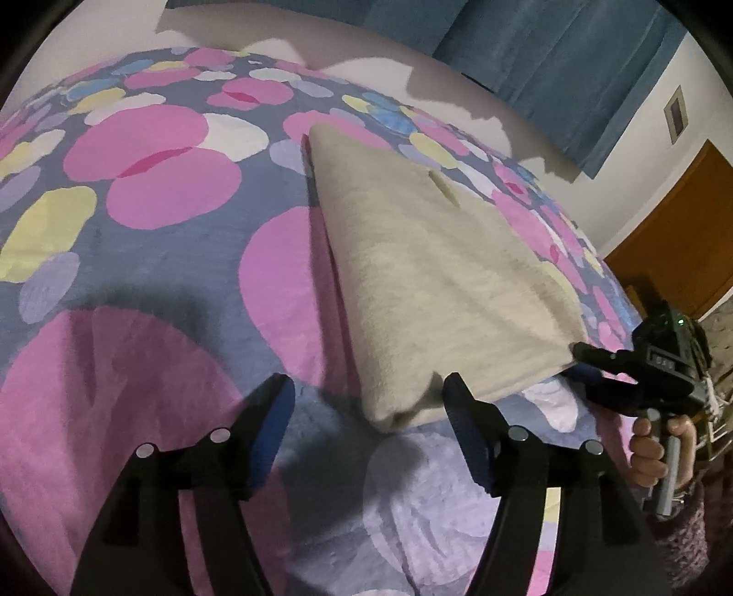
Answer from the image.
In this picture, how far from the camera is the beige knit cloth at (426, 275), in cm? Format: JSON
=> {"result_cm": 13.8}
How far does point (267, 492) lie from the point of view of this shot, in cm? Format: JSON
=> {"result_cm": 8.3}
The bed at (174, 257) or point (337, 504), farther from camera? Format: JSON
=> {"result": "bed at (174, 257)"}
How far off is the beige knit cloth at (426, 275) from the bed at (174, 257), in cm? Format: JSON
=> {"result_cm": 13.4}
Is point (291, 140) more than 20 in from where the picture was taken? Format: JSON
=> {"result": false}
